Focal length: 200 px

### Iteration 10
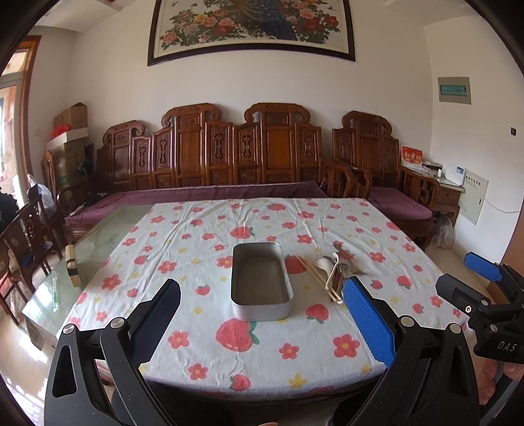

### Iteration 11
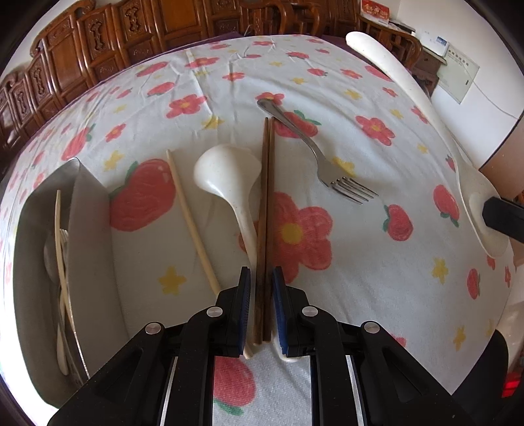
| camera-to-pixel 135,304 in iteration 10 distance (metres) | 0.382 |
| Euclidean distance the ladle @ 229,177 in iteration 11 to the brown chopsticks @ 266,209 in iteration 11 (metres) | 0.036 |
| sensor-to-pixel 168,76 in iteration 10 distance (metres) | 1.238 |
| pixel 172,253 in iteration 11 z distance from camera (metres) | 0.137 |
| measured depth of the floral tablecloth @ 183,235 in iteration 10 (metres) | 0.660 |
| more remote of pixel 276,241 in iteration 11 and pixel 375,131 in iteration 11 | pixel 375,131 in iteration 11 |
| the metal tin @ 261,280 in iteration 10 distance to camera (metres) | 0.474 |
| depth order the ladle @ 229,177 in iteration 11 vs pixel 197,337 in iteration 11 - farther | ladle @ 229,177 in iteration 11 |
